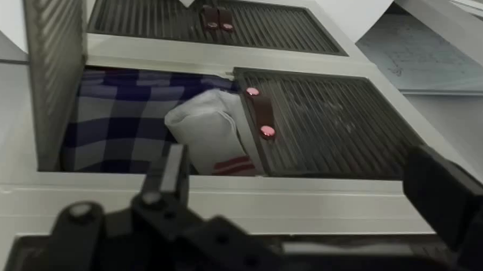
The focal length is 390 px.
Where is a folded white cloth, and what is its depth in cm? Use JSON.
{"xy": [210, 129], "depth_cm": 51.5}
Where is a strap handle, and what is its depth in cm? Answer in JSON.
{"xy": [264, 111], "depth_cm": 45.6}
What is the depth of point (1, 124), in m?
0.764
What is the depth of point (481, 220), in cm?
10.2
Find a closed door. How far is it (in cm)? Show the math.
Location: (327, 120)
Edge pixels: (246, 120), (418, 134)
Span in pixels = sqrt((418 - 246)^2 + (134 - 120)^2) = 173 px
True span ≈ 19.4 cm
Depth = focal length * true span / span in pixels = 390 * 19.4 / 173 = 43.7 cm
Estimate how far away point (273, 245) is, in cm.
29.1
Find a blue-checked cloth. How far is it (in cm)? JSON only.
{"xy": [118, 118], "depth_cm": 51.0}
